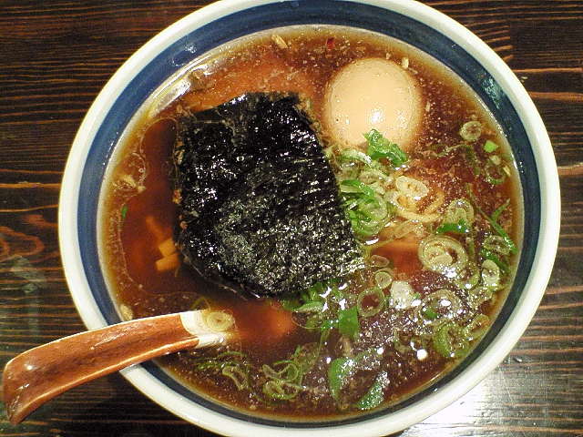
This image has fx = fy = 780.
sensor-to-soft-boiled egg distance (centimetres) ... 34.7
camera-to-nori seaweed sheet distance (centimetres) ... 31.6
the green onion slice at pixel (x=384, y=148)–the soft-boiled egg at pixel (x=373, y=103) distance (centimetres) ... 2.4
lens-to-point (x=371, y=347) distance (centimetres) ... 32.0
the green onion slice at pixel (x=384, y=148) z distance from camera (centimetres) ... 33.8
